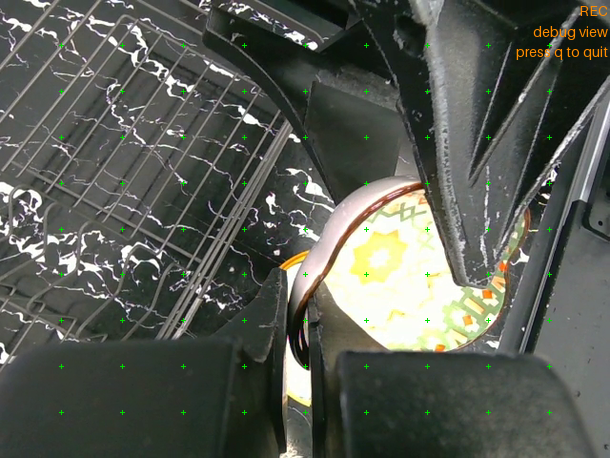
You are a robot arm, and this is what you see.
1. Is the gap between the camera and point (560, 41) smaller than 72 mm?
no
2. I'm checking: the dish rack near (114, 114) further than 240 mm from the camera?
yes
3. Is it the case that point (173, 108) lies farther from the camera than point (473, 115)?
yes
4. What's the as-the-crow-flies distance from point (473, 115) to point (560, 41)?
27 mm
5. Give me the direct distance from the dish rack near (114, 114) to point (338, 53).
324 mm
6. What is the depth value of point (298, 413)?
357 mm
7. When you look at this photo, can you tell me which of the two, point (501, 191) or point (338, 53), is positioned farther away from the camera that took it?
point (338, 53)
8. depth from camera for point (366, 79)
167 mm
